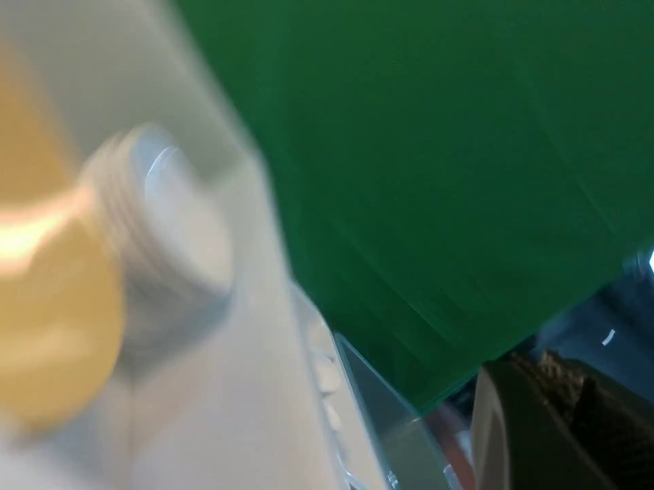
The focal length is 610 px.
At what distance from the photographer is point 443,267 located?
31.01 inches

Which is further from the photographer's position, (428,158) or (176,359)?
(428,158)

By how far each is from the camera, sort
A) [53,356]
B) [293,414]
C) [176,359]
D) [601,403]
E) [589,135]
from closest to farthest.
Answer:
[601,403] → [53,356] → [293,414] → [176,359] → [589,135]

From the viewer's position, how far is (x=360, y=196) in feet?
2.371

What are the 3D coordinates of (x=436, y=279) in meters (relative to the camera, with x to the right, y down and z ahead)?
(0.140, 0.044, 0.798)

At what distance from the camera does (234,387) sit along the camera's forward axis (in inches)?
16.50

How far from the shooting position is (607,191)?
0.740m

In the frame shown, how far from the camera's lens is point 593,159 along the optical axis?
715mm

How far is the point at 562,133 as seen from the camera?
694 millimetres

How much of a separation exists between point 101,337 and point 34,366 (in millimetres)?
33

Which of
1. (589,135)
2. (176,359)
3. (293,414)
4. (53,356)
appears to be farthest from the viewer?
(589,135)

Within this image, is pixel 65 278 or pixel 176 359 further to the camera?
pixel 176 359

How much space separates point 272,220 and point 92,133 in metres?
0.201

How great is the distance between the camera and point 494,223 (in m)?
0.756

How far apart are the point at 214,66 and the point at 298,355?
13.61 inches

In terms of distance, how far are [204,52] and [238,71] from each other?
0.038m

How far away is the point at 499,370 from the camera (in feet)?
0.366

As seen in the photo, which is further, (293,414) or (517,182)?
(517,182)

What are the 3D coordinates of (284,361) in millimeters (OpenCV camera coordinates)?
(-29, 79, 412)

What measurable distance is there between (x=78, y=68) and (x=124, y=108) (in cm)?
5.3

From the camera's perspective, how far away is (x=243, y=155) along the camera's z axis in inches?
24.79

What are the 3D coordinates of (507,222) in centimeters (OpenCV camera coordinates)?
(21.8, -2.7, 75.6)

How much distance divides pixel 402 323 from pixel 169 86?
438 mm
